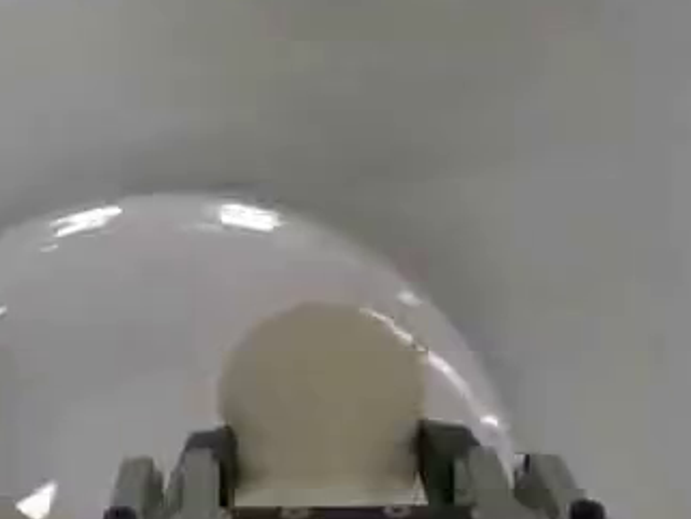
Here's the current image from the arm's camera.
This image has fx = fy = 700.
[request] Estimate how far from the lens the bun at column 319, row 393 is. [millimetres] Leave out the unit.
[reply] 195
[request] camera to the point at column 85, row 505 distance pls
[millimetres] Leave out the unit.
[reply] 293
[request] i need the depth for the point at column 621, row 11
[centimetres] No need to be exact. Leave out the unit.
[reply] 37
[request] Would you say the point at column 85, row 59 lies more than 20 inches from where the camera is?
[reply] No.
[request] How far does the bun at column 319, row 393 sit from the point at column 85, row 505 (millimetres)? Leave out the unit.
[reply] 160
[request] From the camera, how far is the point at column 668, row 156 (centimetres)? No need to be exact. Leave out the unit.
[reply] 37
